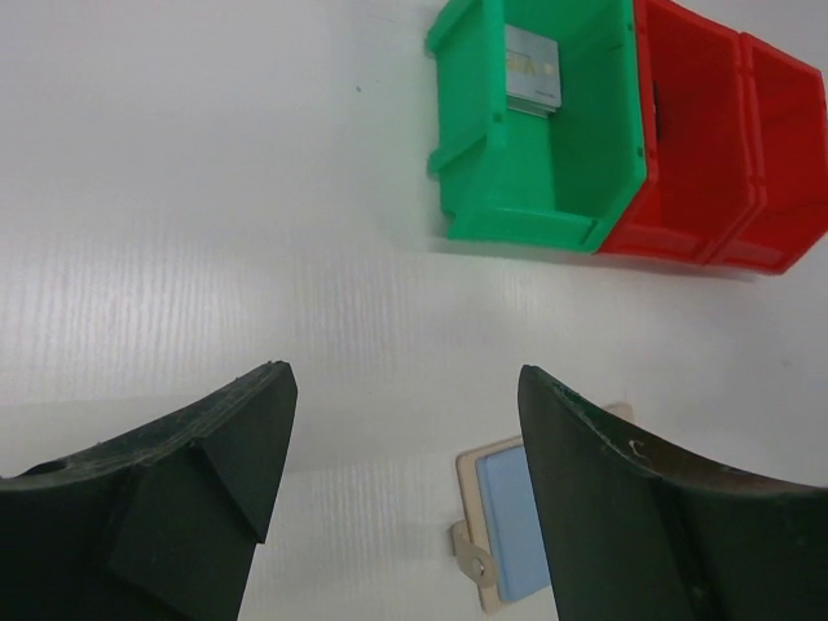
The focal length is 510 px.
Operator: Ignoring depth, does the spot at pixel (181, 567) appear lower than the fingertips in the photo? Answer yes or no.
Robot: Yes.
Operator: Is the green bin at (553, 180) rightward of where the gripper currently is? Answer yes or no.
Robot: Yes.
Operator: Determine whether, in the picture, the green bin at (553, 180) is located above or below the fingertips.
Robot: Above.
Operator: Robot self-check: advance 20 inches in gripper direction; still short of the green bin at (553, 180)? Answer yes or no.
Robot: No.
